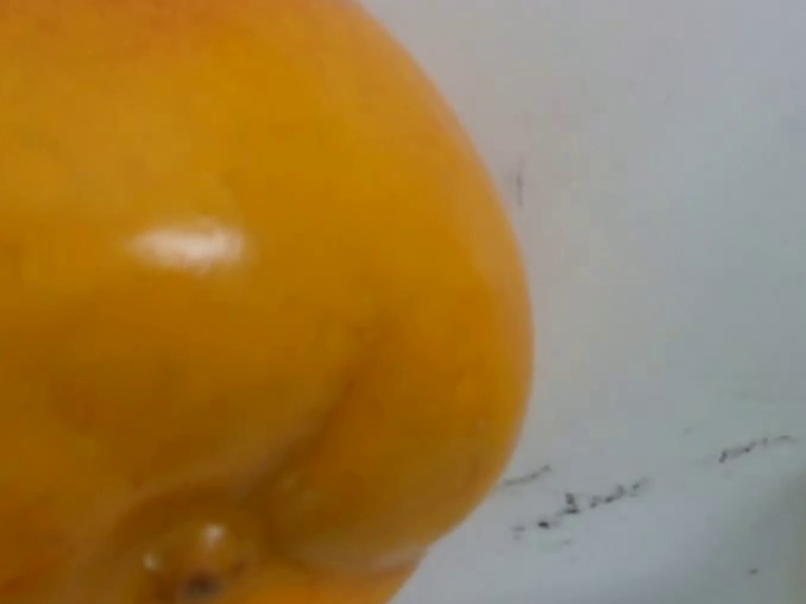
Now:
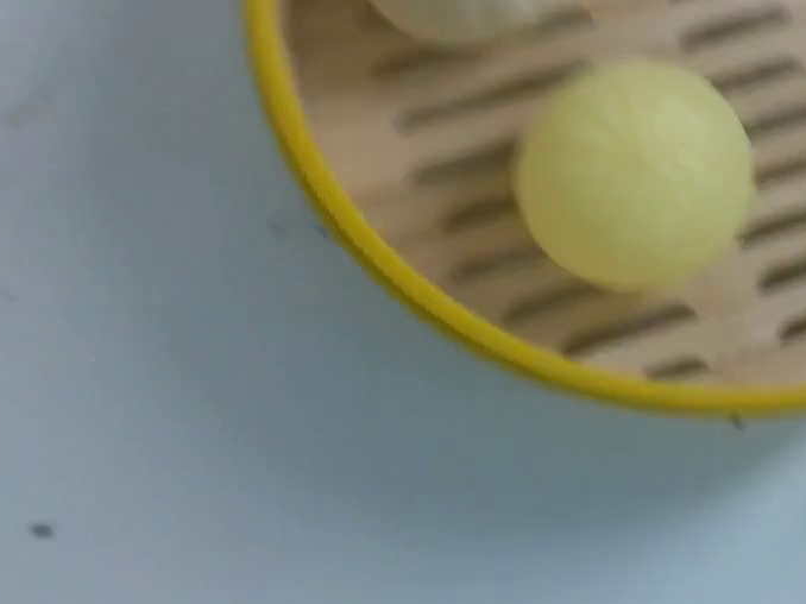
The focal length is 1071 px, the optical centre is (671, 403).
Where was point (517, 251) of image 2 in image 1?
out of view
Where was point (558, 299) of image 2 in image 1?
out of view
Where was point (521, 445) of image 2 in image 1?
out of view
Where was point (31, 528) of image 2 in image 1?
out of view
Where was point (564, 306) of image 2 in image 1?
out of view
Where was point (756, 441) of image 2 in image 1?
out of view
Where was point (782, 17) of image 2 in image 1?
out of view
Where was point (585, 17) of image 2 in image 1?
out of view
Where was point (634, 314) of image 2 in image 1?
out of view
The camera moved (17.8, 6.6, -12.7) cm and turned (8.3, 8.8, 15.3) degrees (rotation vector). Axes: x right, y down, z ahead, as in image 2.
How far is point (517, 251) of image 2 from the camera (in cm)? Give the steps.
Match in image 1: out of view, so can't triangulate
Estimated depth ~ 26.3 cm
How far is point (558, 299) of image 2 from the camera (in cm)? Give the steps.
Match in image 1: out of view, so can't triangulate
Estimated depth ~ 26.5 cm
